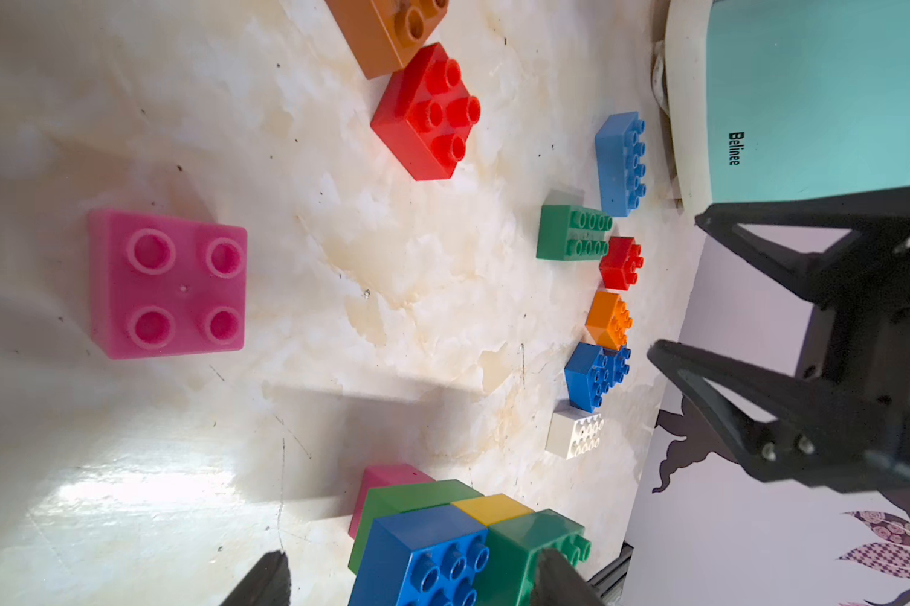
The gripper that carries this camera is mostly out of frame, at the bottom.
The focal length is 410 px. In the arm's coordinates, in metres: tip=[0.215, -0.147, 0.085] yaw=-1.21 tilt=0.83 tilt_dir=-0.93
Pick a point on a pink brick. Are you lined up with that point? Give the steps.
Pink brick: pixel (167, 267)
Where the gripper would land, going straight down: (259, 462)
Gap right in the image ≈ -0.027 m
Gap up in the image ≈ 0.066 m
Image right, in the arm's axes = (cos(yaw), sin(yaw)) = (cos(-1.21), sin(-1.21)) = (0.353, -0.936)
Image up, in the arm's axes = (-sin(yaw), cos(yaw)) = (0.936, 0.353)
Move = gap right * image right + gap up * image up = -0.027 * (0.353, -0.936) + 0.066 * (0.936, 0.353) = (0.052, 0.049) m
Goal = tip + move = (0.215, -0.147) + (0.052, 0.049) = (0.267, -0.098) m
Distance to move = sqrt(0.052^2 + 0.049^2) = 0.071 m
Lined up (within 0.02 m)? 0.071 >= 0.02, so no
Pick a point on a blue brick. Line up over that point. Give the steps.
Blue brick: pixel (425, 556)
Where the gripper would land, going straight down: (259, 462)
Gap right in the image ≈ 0.025 m
Gap up in the image ≈ -0.019 m
Image right, in the arm's axes = (cos(yaw), sin(yaw)) = (cos(-1.21), sin(-1.21)) = (0.353, -0.936)
Image up, in the arm's axes = (-sin(yaw), cos(yaw)) = (0.936, 0.353)
Move = gap right * image right + gap up * image up = 0.025 * (0.353, -0.936) + (-0.019) * (0.936, 0.353) = (-0.009, -0.030) m
Goal = tip + move = (0.215, -0.147) + (-0.009, -0.030) = (0.206, -0.177) m
Distance to move = sqrt((-0.009)^2 + (-0.030)^2) = 0.031 m
Lined up before moving (within 0.02 m)? 0.031 >= 0.02, so no
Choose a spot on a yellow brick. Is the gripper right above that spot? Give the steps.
Yellow brick: pixel (493, 509)
Where the gripper would land, going straight down: (259, 462)
Gap right in the image ≈ 0.081 m
Gap up in the image ≈ -0.037 m
Image right, in the arm's axes = (cos(yaw), sin(yaw)) = (cos(-1.21), sin(-1.21)) = (0.353, -0.936)
Image up, in the arm's axes = (-sin(yaw), cos(yaw)) = (0.936, 0.353)
Move = gap right * image right + gap up * image up = 0.081 * (0.353, -0.936) + (-0.037) * (0.936, 0.353) = (-0.006, -0.089) m
Goal = tip + move = (0.215, -0.147) + (-0.006, -0.089) = (0.209, -0.236) m
Distance to move = sqrt((-0.006)^2 + (-0.089)^2) = 0.089 m
Lined up (within 0.02 m)? 0.089 >= 0.02, so no
